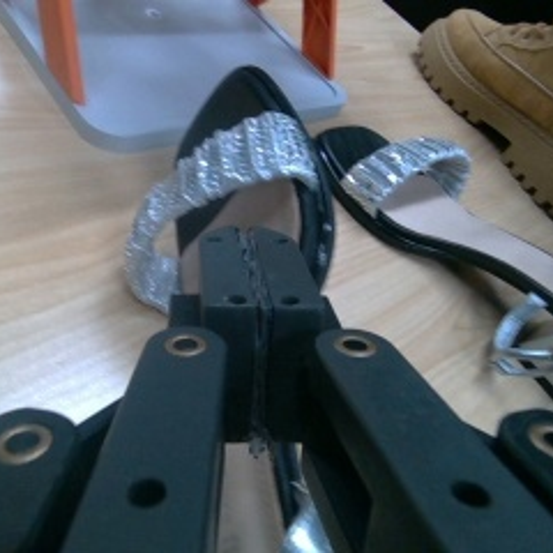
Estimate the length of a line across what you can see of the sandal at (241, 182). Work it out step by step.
True span ≈ 6.9 cm
Opposite edges: (145, 198), (318, 170)
Apparent span = √((318 − 145)² + (198 − 170)²) = 175 px
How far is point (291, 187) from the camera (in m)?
0.184
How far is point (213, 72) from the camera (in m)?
0.369
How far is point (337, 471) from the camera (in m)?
0.074
